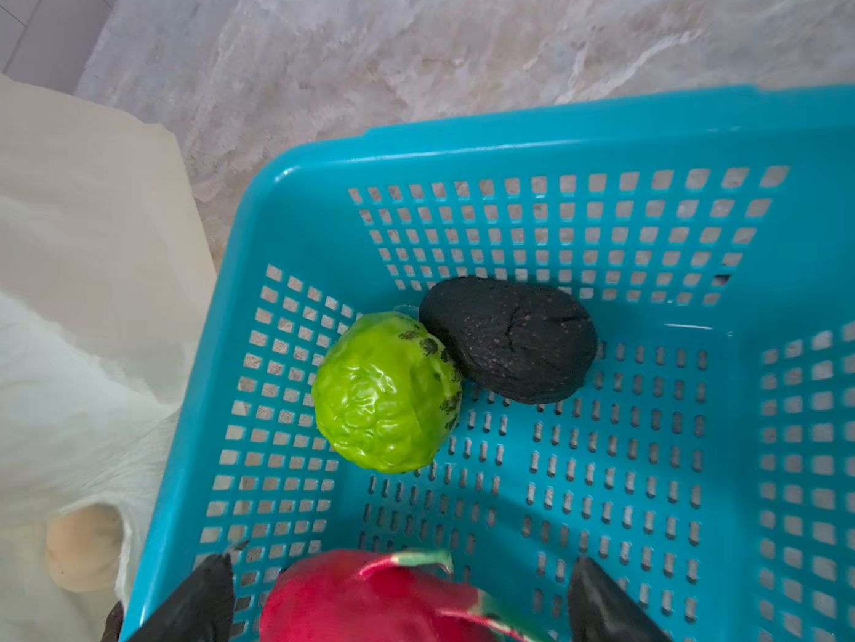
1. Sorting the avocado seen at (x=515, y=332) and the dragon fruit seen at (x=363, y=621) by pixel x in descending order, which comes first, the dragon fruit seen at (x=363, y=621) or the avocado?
The avocado
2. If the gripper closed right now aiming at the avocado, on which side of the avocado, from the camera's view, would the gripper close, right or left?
Left
